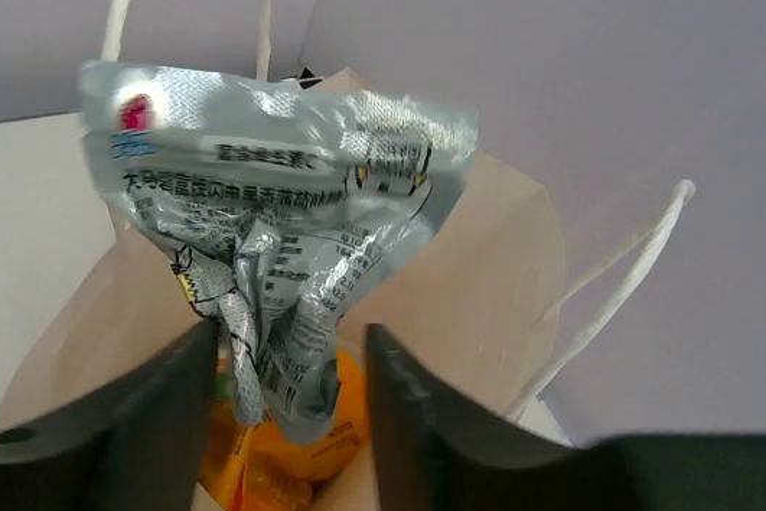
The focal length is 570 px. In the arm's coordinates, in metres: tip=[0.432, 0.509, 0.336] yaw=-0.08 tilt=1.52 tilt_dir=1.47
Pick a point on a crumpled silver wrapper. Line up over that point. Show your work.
Crumpled silver wrapper: pixel (270, 194)
Where the gripper would land: (289, 337)
Gap right in the image ≈ -0.015 m
Gap up in the image ≈ 0.012 m
Image right, in the arm's axes = (cos(yaw), sin(yaw)) = (cos(-0.08), sin(-0.08)) = (0.997, -0.080)
Image up, in the arm's axes = (-sin(yaw), cos(yaw)) = (0.080, 0.997)
Move = gap right · image right + gap up · image up = -0.015 · (0.997, -0.080) + 0.012 · (0.080, 0.997) = (-0.014, 0.013) m
Target = tip + move = (0.432, 0.509) + (-0.014, 0.013) = (0.418, 0.522) m
Distance to move = √((-0.014)² + 0.013²) = 0.019 m
Lined up already (within 0.02 m)? 0.019 < 0.02, so yes
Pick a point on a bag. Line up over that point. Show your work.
Bag: pixel (486, 280)
Where the gripper would land: (289, 337)
Gap right in the image ≈ 0.122 m
Gap up in the image ≈ 0.093 m
Image right, in the arm's axes = (cos(yaw), sin(yaw)) = (cos(-0.08), sin(-0.08)) = (0.997, -0.080)
Image up, in the arm's axes = (-sin(yaw), cos(yaw)) = (0.080, 0.997)
Move = gap right · image right + gap up · image up = 0.122 · (0.997, -0.080) + 0.093 · (0.080, 0.997) = (0.129, 0.083) m
Target = tip + move = (0.432, 0.509) + (0.129, 0.083) = (0.561, 0.592) m
Distance to move = √(0.129² + 0.083²) = 0.153 m
Lined up already (within 0.02 m)? 0.153 ≥ 0.02, so no
